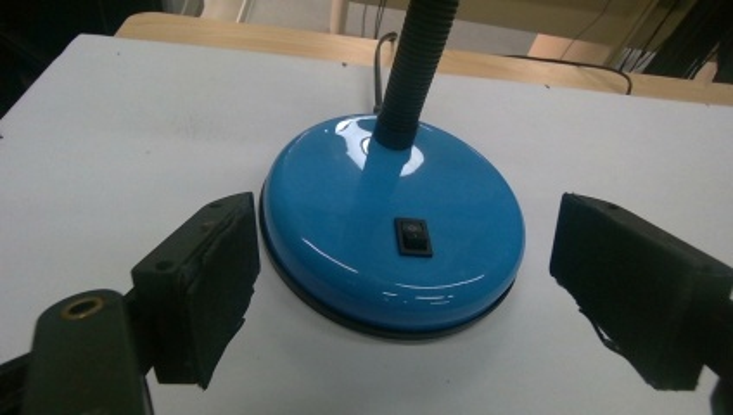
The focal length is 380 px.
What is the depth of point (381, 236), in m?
0.171
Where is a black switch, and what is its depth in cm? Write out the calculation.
Position in the image: (414, 237)
Edges: (398, 236), (427, 236)
Span in the image = 427 - 398 = 29 px
Actual span: about 1.4 cm
Depth = focal length * actual span / span in the image = 380 * 1.4 / 29 = 18.3 cm
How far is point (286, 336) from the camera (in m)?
0.156
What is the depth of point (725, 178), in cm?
31.8
